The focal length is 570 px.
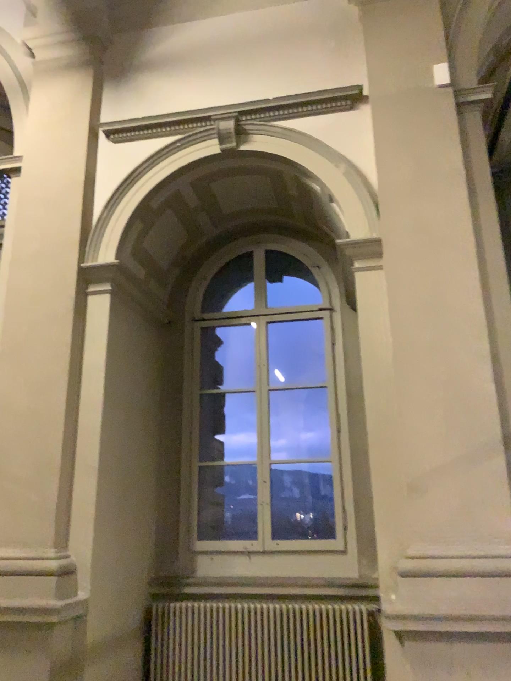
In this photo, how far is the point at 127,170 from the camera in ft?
14.3

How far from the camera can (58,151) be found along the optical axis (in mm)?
4375

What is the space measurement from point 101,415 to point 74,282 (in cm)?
96

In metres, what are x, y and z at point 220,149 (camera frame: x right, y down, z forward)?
(-0.25, -1.36, 4.18)

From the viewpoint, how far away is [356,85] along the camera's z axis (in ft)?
13.6

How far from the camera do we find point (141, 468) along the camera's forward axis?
4332mm

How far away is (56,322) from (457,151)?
2920mm

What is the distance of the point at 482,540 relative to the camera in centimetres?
295

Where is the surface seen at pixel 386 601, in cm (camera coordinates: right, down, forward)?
(69, 141, 298)

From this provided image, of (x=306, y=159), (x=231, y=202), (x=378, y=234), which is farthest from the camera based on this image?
(x=231, y=202)

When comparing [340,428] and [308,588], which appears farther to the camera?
[340,428]

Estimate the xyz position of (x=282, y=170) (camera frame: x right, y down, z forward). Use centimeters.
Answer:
(21, -121, 422)

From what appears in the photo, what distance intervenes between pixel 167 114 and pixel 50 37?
4.23 feet

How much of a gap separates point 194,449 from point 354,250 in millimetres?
2099

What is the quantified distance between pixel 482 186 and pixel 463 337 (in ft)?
3.53

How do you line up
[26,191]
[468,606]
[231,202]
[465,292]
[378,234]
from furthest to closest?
1. [231,202]
2. [26,191]
3. [378,234]
4. [465,292]
5. [468,606]

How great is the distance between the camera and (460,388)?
10.6 ft

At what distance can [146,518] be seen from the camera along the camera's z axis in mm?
4359

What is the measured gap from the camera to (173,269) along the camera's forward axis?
4961 millimetres

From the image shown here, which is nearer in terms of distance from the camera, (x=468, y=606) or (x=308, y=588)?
(x=468, y=606)

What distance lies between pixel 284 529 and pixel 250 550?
315 mm

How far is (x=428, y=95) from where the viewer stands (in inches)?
151

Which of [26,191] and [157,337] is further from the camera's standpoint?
[157,337]
